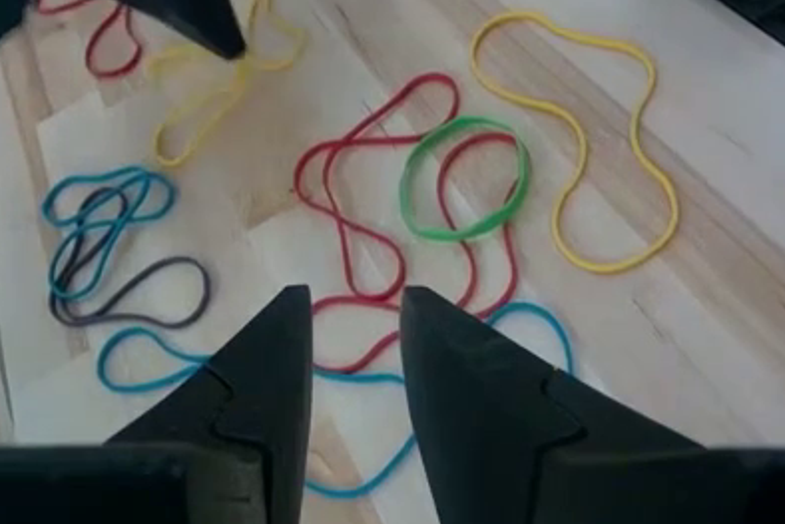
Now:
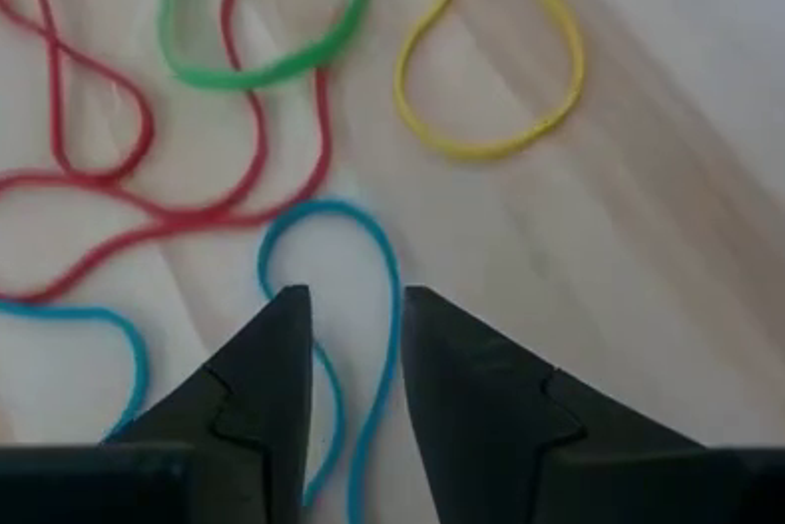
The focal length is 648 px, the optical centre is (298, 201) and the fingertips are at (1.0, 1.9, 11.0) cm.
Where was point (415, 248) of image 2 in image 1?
[578, 329]
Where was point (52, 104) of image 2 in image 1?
[343, 255]
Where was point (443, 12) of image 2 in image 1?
[580, 180]
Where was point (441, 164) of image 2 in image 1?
[589, 277]
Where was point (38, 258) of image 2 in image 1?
[347, 346]
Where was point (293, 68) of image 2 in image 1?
[489, 225]
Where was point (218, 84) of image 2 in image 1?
[442, 238]
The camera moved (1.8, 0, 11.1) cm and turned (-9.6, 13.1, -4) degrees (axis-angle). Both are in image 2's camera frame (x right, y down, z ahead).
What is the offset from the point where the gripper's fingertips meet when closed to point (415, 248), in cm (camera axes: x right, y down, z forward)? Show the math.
Same point in image 1: (578, 329)
Lens distortion: small, but the shift is too small to rely on once the turn is undone
Estimated depth ≈ 14.1 cm
Right of the camera = (x - centre x) · depth / focal length = (415 - 298) · 14.1 / 648 = 2.5 cm
Down from the camera = (y - centre y) · depth / focal length = (248 - 201) · 14.1 / 648 = 1.0 cm
From the fingertips = (right, down, depth) - fingertips = (2.5, 1.0, 14.1) - (1.0, 1.9, 11.0) = (1.5, -0.9, 3.1) cm
Is that point where the fingertips would close? no
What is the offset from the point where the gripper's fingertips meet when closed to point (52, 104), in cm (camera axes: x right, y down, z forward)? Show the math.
Same point in image 1: (343, 255)
Lens distortion: small
Corrected for the turn = (343, 255) rotated by (9.6, -13.1, 4) degrees = (194, 144)
Disparity in x = 194 - 52 = 142 px
Pixels from centre = 194 - 298 = -104 px
Depth = (focal length · move right - pixels from centre · move ahead) / disparity = (648 · 1.8 - (-104) · 11.1) / 142 = (1166.4 - (-1154.4)) / 142 = 2320.8 / 142 = 16.3 cm
Right of the camera = (x - centre x) · depth / focal length = (52 - 298) · 16.3 / 648 = -6.2 cm
Down from the camera = (y - centre y) · depth / focal length = (104 - 201) · 16.3 / 648 = -2.4 cm
From the fingertips = (right, down, depth) - fingertips = (-6.2, -2.4, 16.3) - (1.0, 1.9, 11.0) = (-7.2, -4.3, 5.3) cm
Is that point where the fingertips would close? no
